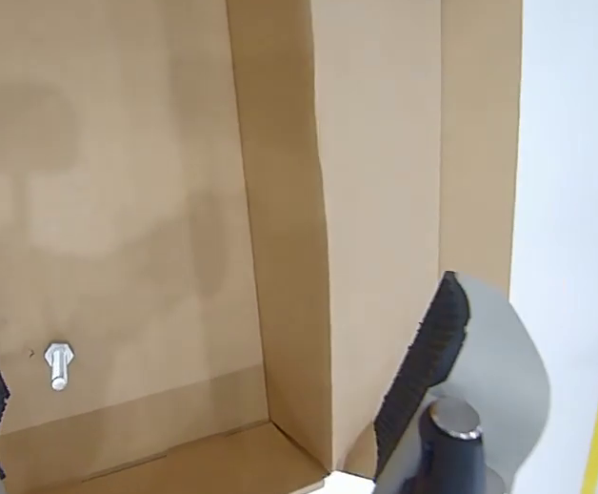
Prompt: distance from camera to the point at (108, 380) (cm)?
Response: About 24.3 cm.

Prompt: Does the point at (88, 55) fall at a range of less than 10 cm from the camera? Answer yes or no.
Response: No.

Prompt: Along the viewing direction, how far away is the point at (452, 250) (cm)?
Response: About 40.1 cm.

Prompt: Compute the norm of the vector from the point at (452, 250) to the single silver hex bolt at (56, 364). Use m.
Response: About 0.315 m.

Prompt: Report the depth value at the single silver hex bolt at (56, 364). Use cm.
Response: About 22.3 cm.

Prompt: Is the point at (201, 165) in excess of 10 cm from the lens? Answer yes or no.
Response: Yes.

